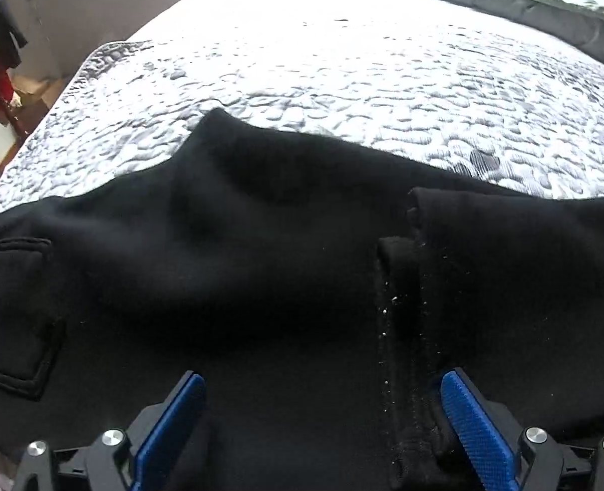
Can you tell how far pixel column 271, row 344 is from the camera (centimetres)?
about 12.2 cm
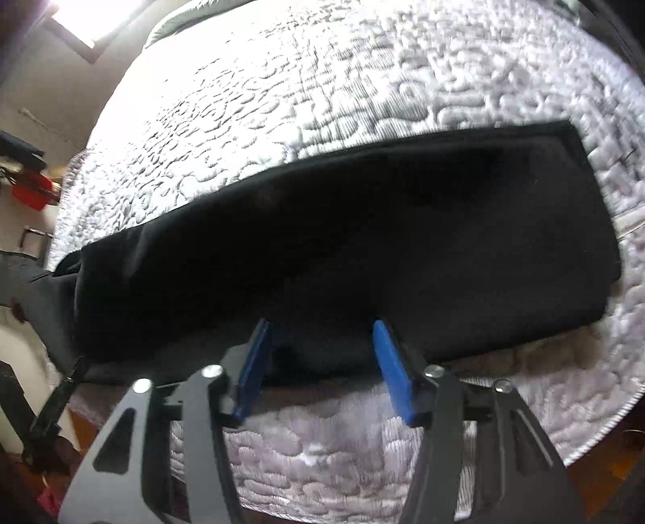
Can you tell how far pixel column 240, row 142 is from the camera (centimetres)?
about 15.9 cm
